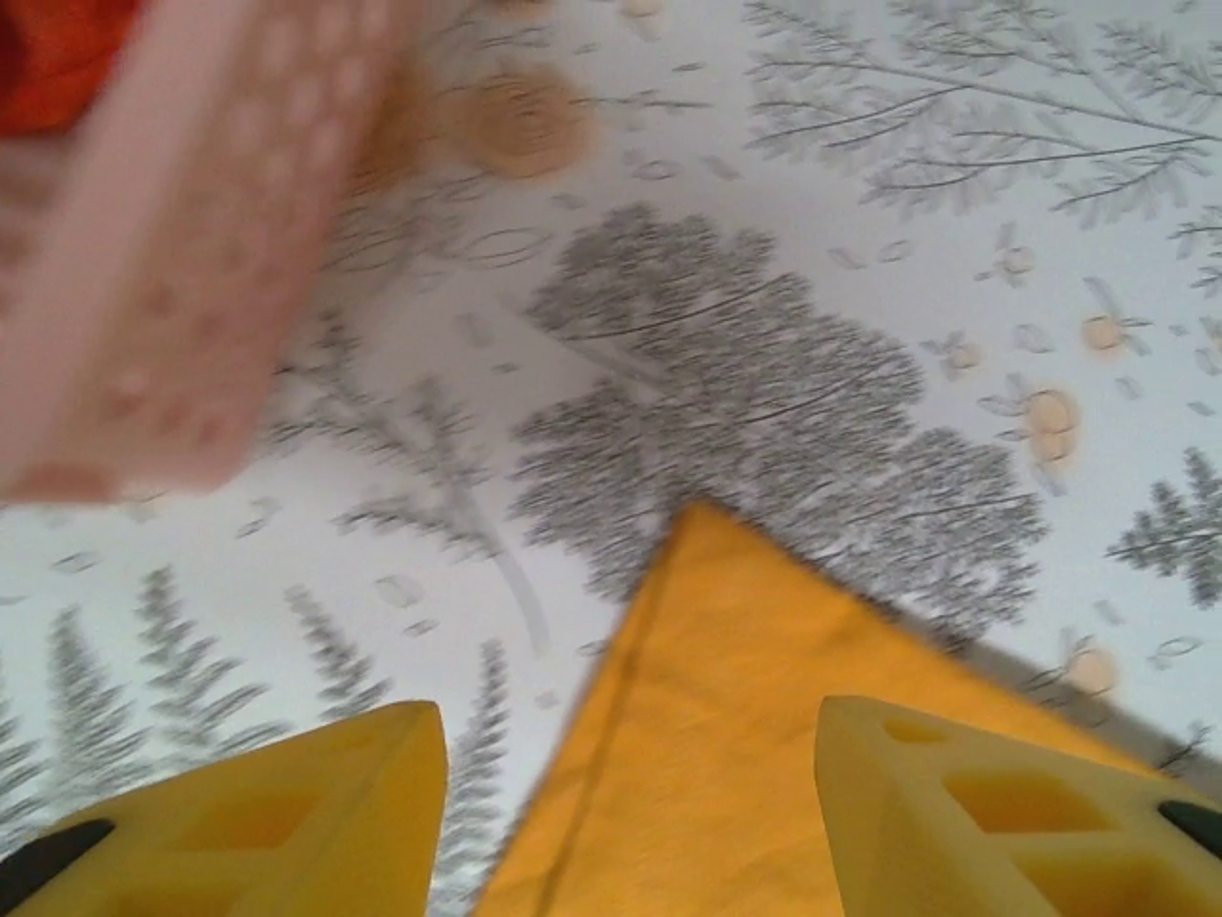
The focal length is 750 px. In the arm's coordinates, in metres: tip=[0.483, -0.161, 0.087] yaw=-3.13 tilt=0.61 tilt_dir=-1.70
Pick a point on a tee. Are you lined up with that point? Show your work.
Tee: pixel (764, 767)
Going straight down, the gripper lands at: (599, 668)
Error right in the image ~ 0.035 m
Error up in the image ~ -0.021 m
Image right, in the arm's axes = (cos(yaw), sin(yaw)) = (cos(-3.13), sin(-3.13)) = (-1.000, -0.012)
Image up, in the arm's axes = (-sin(yaw), cos(yaw)) = (0.012, -1.000)
Move = error right * image right + error up * image up = 0.035 * (-1.000, -0.012) + (-0.021) * (0.012, -1.000) = (-0.035, 0.021) m
New position = tip + move = (0.483, -0.161) + (-0.035, 0.021) = (0.448, -0.140) m
Length of the move = sqrt((-0.035)**2 + 0.021**2) = 0.041 m
Lined up (within 0.02 m)? 0.041 >= 0.02, so no
